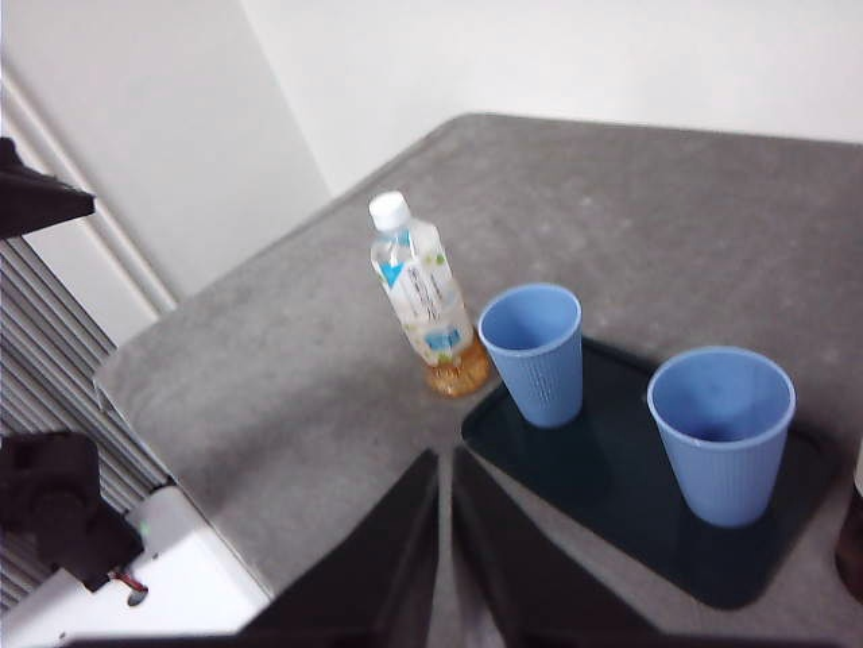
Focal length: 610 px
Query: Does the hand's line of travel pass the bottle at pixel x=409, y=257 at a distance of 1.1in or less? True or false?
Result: False
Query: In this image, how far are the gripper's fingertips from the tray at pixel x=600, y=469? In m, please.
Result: 0.391m
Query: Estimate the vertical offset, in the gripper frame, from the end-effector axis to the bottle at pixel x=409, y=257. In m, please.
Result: Down by 0.058m
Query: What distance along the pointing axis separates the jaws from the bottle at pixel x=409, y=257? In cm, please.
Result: 37.8cm
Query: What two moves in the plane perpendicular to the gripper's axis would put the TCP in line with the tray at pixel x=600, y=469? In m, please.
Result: Right by 0.125m; down by 0.212m
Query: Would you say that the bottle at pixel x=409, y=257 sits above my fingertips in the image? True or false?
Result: True
